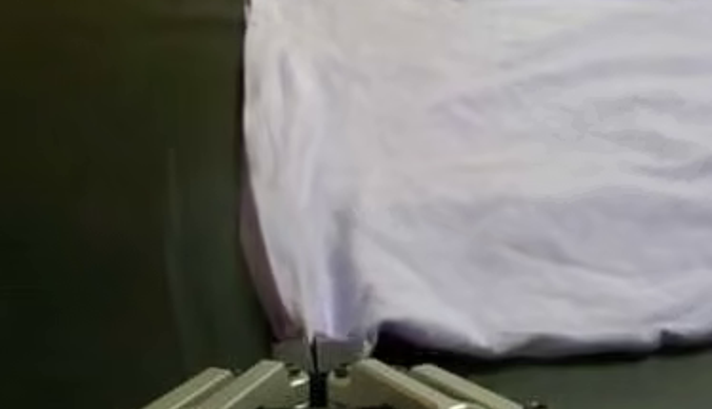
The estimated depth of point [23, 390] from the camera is 8.5 in.
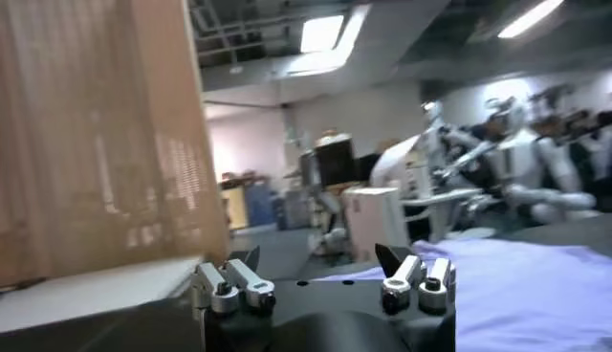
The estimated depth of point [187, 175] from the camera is 59.0 in.
